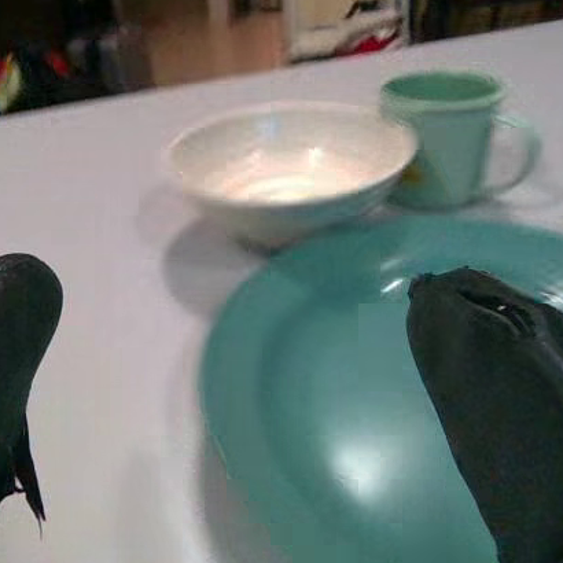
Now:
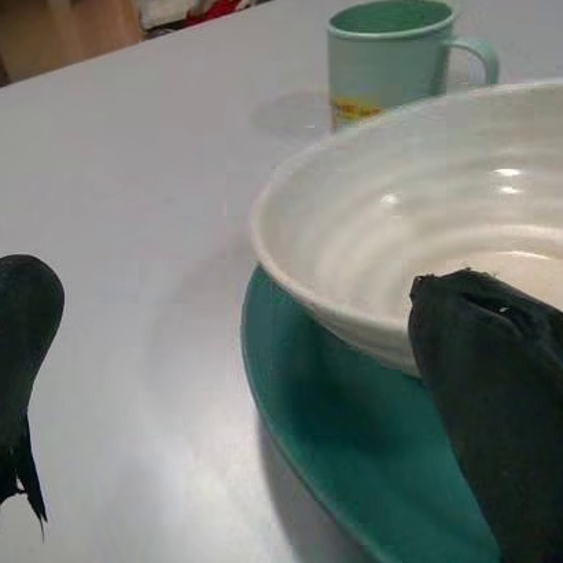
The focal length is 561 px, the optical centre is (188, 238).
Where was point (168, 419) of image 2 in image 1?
[145, 391]
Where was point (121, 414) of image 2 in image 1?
[112, 378]
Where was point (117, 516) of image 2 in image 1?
[79, 451]
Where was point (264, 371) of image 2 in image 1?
[214, 365]
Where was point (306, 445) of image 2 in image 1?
[221, 427]
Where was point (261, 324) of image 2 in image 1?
[230, 330]
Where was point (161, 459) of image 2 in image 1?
[127, 418]
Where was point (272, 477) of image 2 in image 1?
[205, 453]
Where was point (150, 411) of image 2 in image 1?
[134, 381]
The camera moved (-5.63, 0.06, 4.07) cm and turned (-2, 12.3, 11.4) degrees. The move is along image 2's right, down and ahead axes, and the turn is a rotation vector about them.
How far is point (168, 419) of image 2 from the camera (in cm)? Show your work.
In image 1: (145, 391)
Lens distortion: small
With the camera's turn undone = (145, 391) rotated by (2, -12.3, -11.4) degrees = (52, 393)
Parallax in x = 52 - 168 = -116 px
Pixels from centre = 52 - 188 = -136 px
Depth = (focal length * move right - pixels from centre * move ahead) / parallax = (561 * (-5.63) - (-136) * 4.07) / (-116) = (-3158.43 - (-553.52)) / (-116) = -2604.91 / (-116) = 22.5 cm
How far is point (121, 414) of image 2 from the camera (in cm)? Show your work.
In image 1: (112, 378)
Lens distortion: small
With the camera's turn undone = (112, 378) rotated by (2, -12.3, -11.4) degrees = (15, 389)
Parallax in x = 15 - 121 = -106 px
Pixels from centre = 15 - 188 = -173 px
Depth = (focal length * move right - pixels from centre * move ahead) / parallax = (561 * (-5.63) - (-173) * 4.07) / (-106) = (-3158.43 - (-704.11)) / (-106) = -2454.32 / (-106) = 23.2 cm
